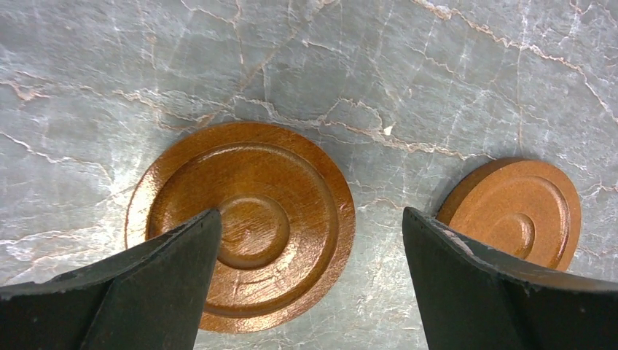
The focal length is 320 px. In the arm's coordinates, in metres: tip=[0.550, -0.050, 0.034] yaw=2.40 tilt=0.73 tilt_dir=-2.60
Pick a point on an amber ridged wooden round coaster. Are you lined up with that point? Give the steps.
Amber ridged wooden round coaster: at (248, 169)
Spot straight below the gripper: (304, 208)
Offset right in the picture ≈ -0.027 m
Offset up in the picture ≈ 0.021 m
Picture right, in the arm's axes = (cos(yaw), sin(yaw)) = (cos(2.40), sin(2.40)) = (-0.737, 0.675)
Picture up, in the arm's axes = (-sin(yaw), cos(yaw)) = (-0.675, -0.737)
Move = offset right × picture right + offset up × picture up = -0.027 × (-0.737, 0.675) + 0.021 × (-0.675, -0.737) = (0.006, -0.034) m
Target = tip + move = (0.550, -0.050) + (0.006, -0.034) = (0.556, -0.084) m
Length of the move = √(0.006² + (-0.034)²) = 0.035 m
Lined up (within 0.02 m)? 0.035 ≥ 0.02, so no
